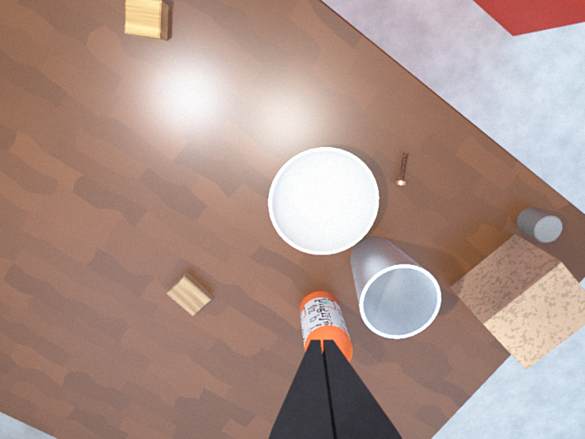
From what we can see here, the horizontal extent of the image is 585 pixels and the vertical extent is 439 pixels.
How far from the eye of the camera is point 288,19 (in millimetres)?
406

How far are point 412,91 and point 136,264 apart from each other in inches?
13.40

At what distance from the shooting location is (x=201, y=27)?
1.327ft

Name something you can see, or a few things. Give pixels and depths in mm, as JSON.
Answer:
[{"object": "bottle", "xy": [324, 321], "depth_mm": 429}, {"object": "box", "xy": [524, 299], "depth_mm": 415}, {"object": "bowl", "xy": [323, 201], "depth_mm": 456}, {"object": "cup", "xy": [394, 291], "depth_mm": 451}, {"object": "cylinder", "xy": [539, 224], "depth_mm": 444}, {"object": "block", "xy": [189, 293], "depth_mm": 468}]

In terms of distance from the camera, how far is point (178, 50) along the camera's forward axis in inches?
16.12

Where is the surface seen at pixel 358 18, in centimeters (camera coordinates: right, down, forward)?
(16.1, -49.0, 105.5)

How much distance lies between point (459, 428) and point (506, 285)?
1.24 m

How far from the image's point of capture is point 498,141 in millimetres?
1163

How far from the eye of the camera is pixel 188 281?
46.3 centimetres

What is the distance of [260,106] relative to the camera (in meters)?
0.43

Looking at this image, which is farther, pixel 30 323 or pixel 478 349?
pixel 478 349

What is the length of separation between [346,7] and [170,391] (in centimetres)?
93.2

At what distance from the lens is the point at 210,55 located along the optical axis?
41.2 cm

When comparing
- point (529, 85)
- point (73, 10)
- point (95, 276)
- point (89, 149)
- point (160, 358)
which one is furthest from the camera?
point (529, 85)

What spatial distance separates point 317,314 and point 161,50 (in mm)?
299

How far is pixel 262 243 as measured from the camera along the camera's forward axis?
471 millimetres

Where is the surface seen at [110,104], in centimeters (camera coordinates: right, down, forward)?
(-17.7, -11.2, 42.0)

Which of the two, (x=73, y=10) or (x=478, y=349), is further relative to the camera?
(x=478, y=349)
